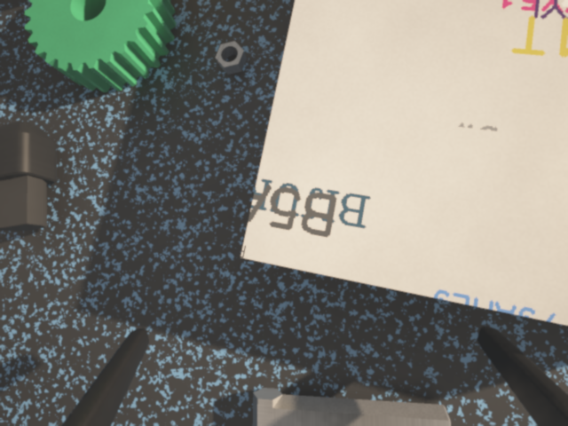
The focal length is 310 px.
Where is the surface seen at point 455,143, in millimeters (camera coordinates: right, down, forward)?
(40, -16, 72)

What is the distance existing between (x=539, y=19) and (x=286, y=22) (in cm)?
8.1

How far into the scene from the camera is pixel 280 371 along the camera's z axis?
0.102 m

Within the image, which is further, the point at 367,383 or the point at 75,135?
the point at 75,135

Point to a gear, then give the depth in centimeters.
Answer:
(101, 39), 11.3 centimeters

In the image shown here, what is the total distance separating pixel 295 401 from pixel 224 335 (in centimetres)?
3.1

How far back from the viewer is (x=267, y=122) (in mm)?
116

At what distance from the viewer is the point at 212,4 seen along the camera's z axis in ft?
0.415

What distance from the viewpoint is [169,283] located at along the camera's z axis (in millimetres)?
112

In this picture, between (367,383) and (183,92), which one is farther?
(183,92)

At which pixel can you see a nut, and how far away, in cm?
(229, 51), 12.0 cm

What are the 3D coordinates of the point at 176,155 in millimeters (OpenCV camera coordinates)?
(-41, -22, 119)

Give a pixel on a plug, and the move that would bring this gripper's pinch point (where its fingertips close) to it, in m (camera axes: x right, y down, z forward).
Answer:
(25, 176), offset (-0.102, -0.046, 0.029)

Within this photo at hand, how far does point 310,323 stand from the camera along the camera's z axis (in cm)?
10.3

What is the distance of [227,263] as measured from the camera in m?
0.110

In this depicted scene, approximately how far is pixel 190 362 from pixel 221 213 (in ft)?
0.173

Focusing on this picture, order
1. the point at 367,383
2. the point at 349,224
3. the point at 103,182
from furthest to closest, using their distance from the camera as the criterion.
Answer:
the point at 103,182
the point at 367,383
the point at 349,224

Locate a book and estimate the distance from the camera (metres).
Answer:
[422,151], 0.073 metres

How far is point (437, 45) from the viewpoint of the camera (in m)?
0.076

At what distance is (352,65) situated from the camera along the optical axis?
0.258ft

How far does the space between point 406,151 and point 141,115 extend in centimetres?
10.2
